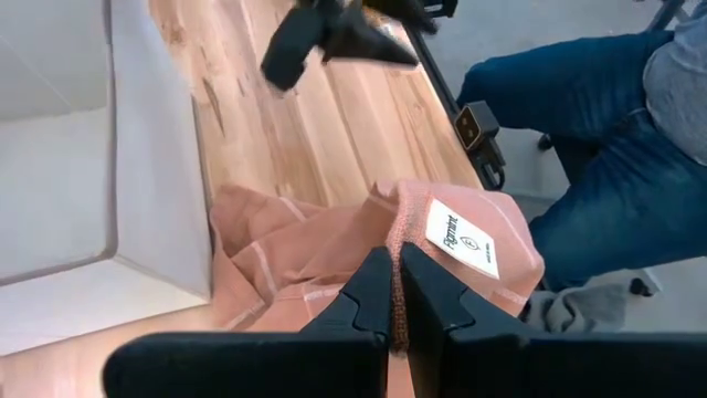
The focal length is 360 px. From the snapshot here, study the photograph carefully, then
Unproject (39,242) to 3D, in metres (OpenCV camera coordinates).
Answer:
(-0.330, 0.041, 0.368)

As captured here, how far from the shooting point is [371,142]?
46.2 centimetres

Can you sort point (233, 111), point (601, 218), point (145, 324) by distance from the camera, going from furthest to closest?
point (601, 218), point (233, 111), point (145, 324)

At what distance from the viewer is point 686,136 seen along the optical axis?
635mm

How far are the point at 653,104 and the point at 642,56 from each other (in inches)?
4.08

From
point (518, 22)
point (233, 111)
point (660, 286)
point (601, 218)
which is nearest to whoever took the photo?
point (233, 111)

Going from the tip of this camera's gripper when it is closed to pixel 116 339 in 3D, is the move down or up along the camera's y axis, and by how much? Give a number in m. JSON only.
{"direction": "down", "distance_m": 0.114}

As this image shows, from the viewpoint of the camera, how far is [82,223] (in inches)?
15.03

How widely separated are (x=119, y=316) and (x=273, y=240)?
151 millimetres

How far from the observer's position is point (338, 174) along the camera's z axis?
438mm

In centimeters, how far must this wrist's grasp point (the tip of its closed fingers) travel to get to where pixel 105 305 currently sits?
26.7

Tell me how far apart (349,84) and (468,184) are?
0.697 feet

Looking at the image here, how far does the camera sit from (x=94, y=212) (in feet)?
1.275

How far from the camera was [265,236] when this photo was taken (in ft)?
1.252

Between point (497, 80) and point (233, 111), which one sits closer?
point (233, 111)

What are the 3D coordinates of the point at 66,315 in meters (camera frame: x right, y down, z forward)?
(-0.222, 0.087, 0.272)

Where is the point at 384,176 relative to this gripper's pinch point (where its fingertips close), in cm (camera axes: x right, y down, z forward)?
(2.6, -5.2, 33.3)

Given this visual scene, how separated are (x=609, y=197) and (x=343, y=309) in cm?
79.4

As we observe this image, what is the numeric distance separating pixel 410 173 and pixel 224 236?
23.1cm

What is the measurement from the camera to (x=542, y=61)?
83.8 cm

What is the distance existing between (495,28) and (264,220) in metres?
1.792

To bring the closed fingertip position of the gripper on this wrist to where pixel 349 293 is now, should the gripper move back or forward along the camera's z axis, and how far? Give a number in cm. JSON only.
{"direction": "back", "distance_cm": 3.5}

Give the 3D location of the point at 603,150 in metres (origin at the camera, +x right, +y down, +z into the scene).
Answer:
(0.534, -0.112, 0.764)

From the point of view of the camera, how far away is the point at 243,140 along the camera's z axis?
0.448 m

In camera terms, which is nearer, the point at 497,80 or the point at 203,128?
the point at 203,128

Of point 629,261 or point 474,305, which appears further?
point 629,261

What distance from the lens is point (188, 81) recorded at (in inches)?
18.87
